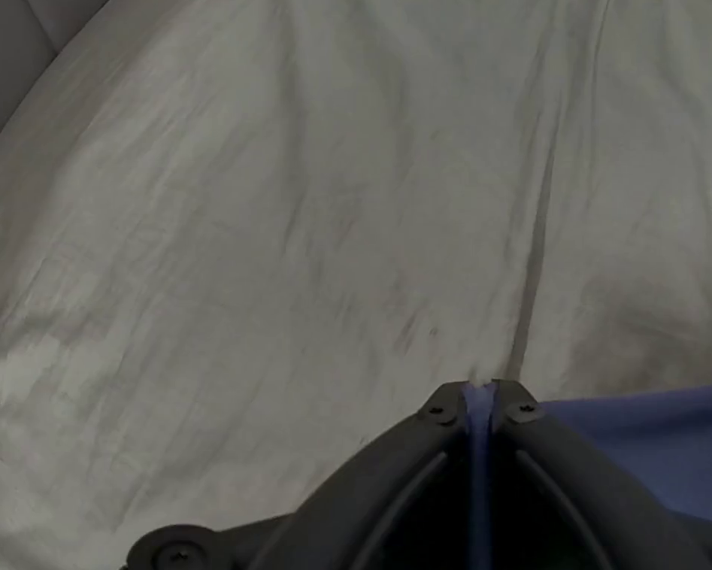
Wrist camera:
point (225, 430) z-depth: 0.19 m
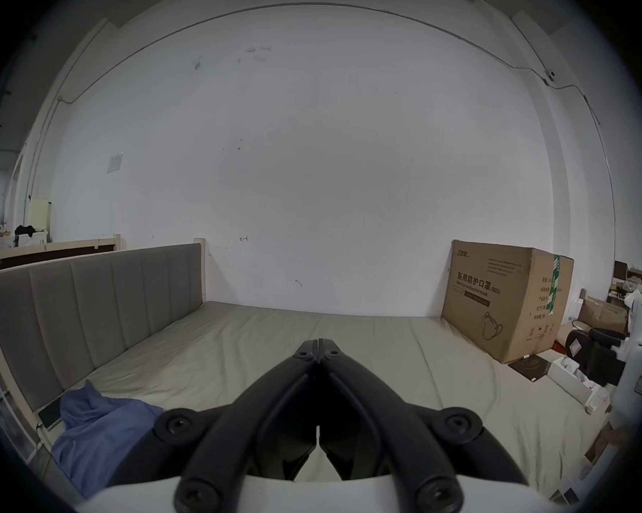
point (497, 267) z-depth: 0.71 m
